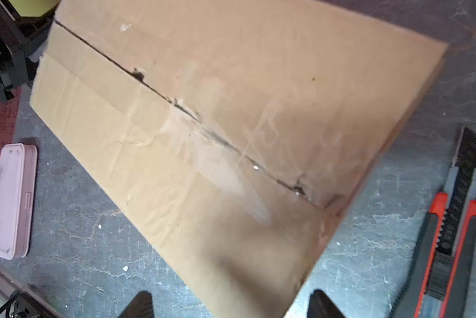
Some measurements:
- Would shifting the gripper to the right, as the camera sees it, shrink its sideways misalignment with the red-and-black utility knife near 445,255?
- yes
- After the wrist spins the camera 360 degrees about its viewing axis, where does the red-and-black utility knife near 445,255 appear, right or left?
- right
